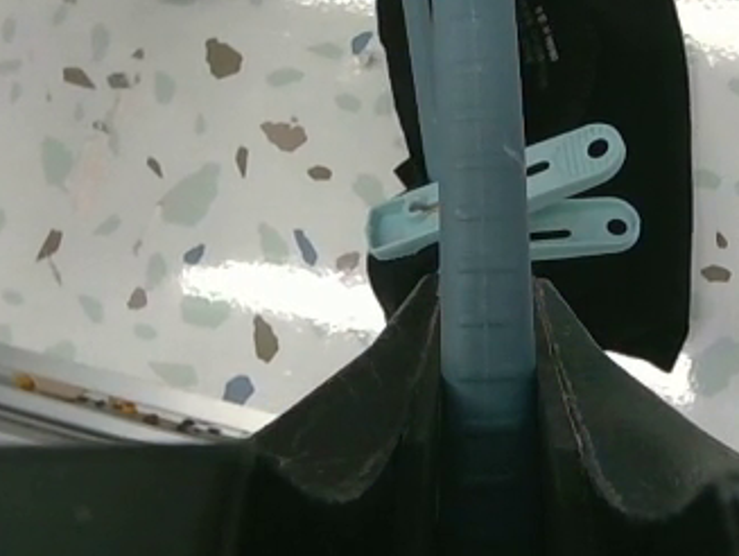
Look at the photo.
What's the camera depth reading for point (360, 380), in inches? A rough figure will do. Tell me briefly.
The depth at point (360, 380) is 4 inches.
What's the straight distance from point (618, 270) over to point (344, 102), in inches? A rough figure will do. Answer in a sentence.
Taking depth into account, point (618, 270) and point (344, 102) are 5 inches apart.
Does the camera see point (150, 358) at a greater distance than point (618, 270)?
Yes
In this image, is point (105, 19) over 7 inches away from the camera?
Yes
